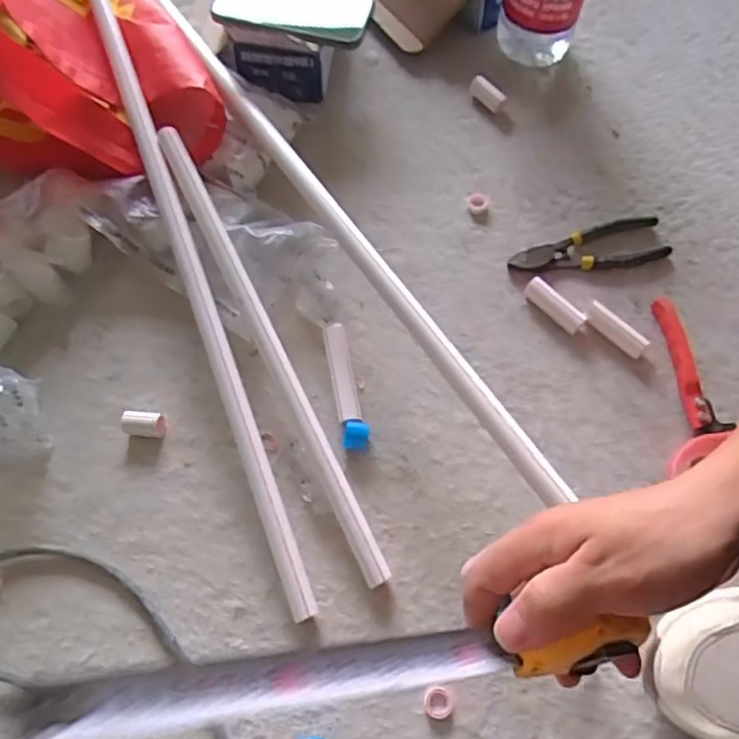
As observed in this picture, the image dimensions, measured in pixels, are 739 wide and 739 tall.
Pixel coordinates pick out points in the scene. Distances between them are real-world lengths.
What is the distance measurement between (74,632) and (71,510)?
0.321 ft

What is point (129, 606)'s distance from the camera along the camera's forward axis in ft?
1.73

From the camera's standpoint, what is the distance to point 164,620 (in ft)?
1.71

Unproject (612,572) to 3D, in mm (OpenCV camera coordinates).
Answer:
(109, 91, 297)

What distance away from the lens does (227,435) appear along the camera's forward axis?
1.900 ft

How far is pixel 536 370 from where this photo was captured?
0.61 metres

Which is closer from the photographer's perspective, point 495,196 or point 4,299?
point 4,299

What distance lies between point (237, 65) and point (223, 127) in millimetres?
105

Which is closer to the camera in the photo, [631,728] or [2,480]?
[631,728]

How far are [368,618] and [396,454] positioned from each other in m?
0.14

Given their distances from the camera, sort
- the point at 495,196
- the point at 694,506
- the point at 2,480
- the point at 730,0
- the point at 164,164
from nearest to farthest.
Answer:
the point at 694,506
the point at 2,480
the point at 164,164
the point at 495,196
the point at 730,0

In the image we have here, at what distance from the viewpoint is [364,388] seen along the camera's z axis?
0.60m

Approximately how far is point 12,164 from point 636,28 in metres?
0.73

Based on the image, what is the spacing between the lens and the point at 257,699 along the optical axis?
26.2cm

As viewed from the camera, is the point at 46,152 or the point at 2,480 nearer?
the point at 2,480

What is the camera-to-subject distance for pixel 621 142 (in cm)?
72.6

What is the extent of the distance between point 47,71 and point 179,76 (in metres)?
0.12

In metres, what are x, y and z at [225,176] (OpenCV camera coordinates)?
(-0.144, -0.192, 0.660)

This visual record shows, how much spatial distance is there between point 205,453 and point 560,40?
598 millimetres

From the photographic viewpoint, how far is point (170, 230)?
0.62 metres

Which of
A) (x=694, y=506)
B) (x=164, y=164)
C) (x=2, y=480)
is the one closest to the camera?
(x=694, y=506)

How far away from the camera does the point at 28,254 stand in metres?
0.63

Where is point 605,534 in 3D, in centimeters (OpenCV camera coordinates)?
(10.9, 7.6, 30.6)
